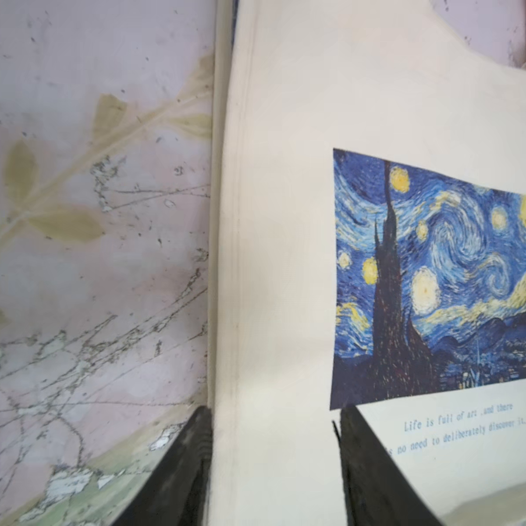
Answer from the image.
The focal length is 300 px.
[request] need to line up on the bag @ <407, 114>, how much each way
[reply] 9.1 centimeters right, then 7.7 centimeters up
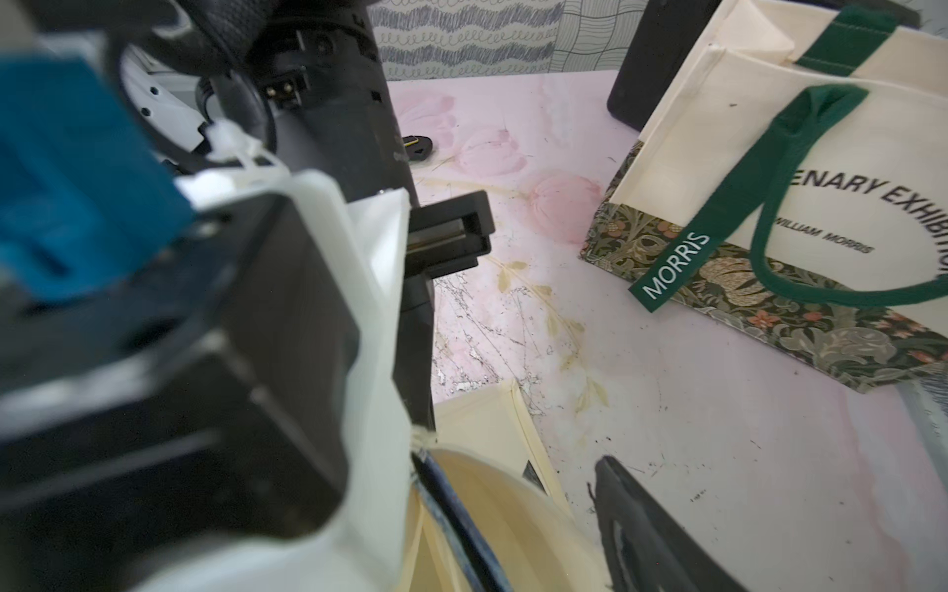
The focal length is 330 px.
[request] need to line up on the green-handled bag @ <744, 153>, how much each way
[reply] 21.5 centimeters right, then 6.1 centimeters up
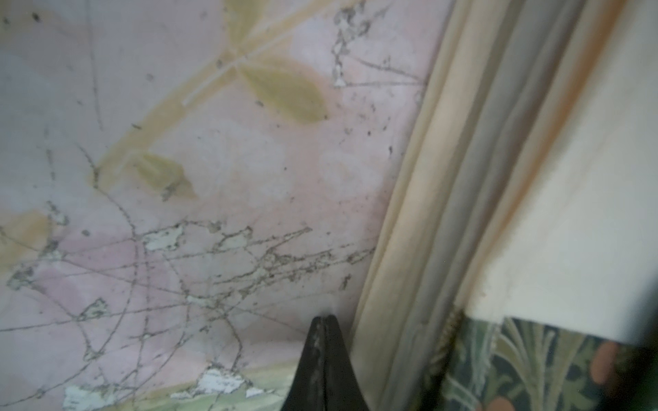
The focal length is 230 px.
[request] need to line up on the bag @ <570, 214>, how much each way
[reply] 7.4 centimeters right, then 5.3 centimeters up
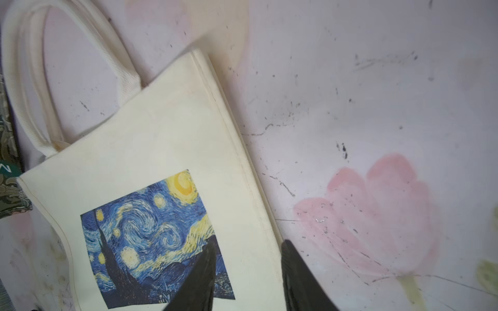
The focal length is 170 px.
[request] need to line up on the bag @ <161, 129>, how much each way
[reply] 9.4 centimeters left, then 2.4 centimeters up
